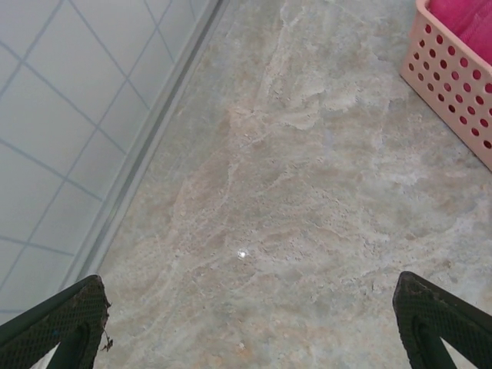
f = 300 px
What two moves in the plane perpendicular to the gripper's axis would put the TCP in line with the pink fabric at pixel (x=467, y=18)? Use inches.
6.9 in to the right / 3.4 in up.

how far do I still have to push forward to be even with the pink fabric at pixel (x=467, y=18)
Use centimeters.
20.8 cm.

